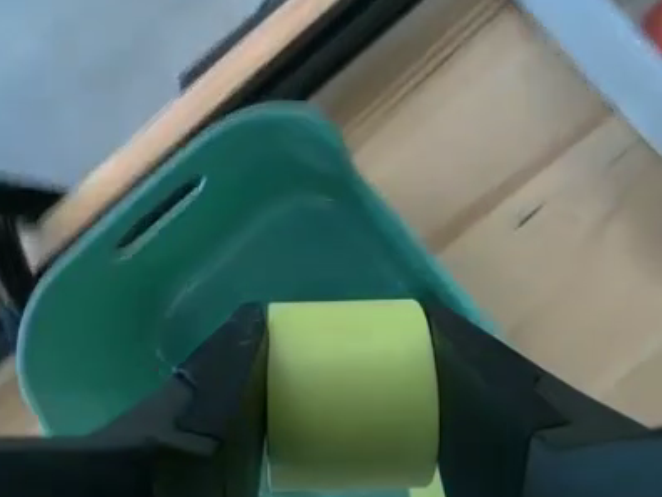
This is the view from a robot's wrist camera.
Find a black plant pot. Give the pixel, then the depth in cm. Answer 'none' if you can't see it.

none

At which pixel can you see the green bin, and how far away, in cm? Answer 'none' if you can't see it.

(126, 285), 22 centimeters

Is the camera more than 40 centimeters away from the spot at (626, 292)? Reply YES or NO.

NO.

